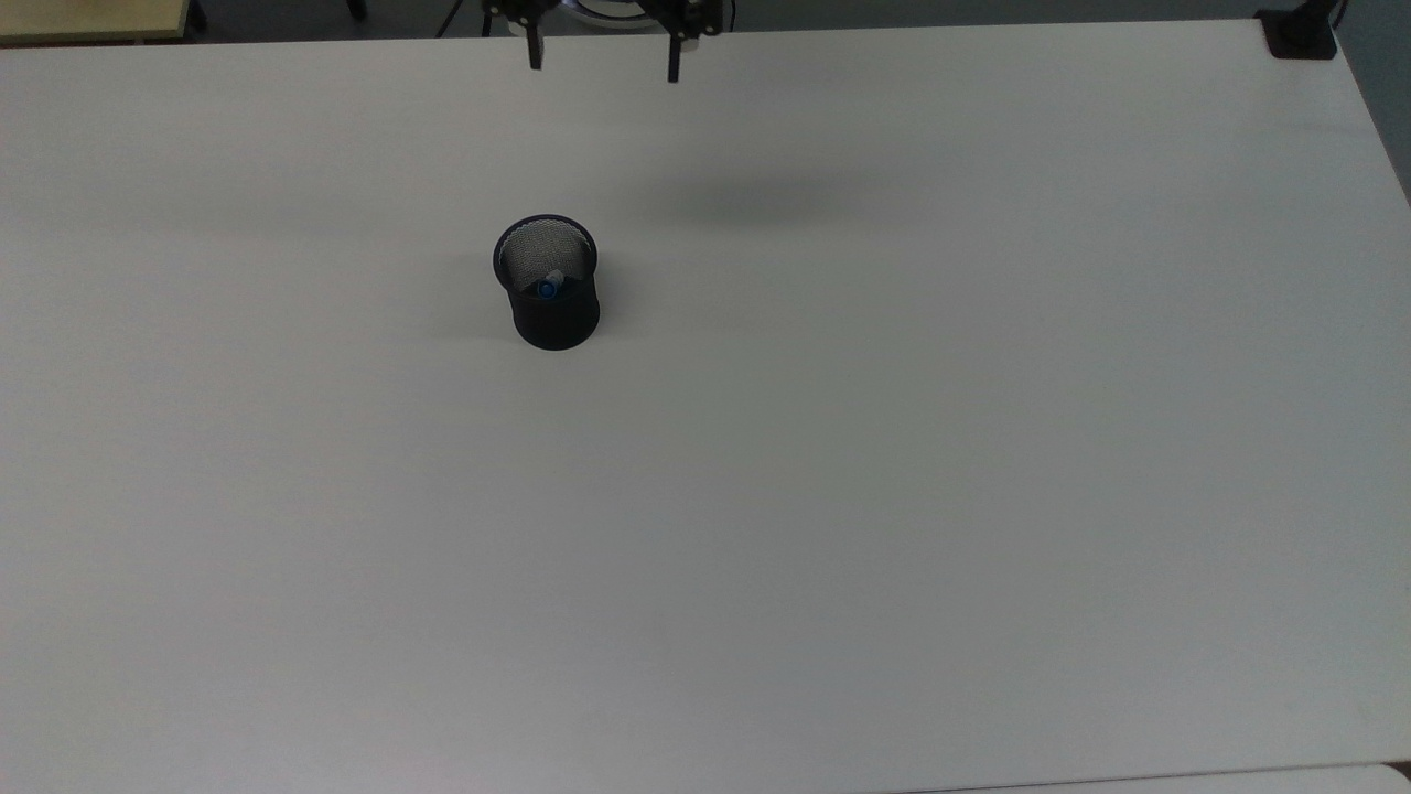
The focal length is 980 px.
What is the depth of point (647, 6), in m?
0.604
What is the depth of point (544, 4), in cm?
60.7
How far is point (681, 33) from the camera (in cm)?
62.7
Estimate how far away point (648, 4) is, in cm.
60.4
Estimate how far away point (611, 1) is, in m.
0.612
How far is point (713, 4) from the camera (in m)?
0.608
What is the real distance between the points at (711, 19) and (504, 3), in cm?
13.1
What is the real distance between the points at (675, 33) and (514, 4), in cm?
10.3
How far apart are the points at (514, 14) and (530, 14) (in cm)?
1.1
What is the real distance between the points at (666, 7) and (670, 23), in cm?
1.3
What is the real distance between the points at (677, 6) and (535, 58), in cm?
10.1
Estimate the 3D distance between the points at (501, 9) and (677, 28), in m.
0.111
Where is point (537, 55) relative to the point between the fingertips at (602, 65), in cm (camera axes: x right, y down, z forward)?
-4.3, -0.3, -1.0
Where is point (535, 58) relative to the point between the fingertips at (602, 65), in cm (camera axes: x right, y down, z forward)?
-4.3, 0.1, -1.7
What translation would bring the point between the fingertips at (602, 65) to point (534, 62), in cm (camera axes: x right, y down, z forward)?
-4.4, 0.3, -1.5
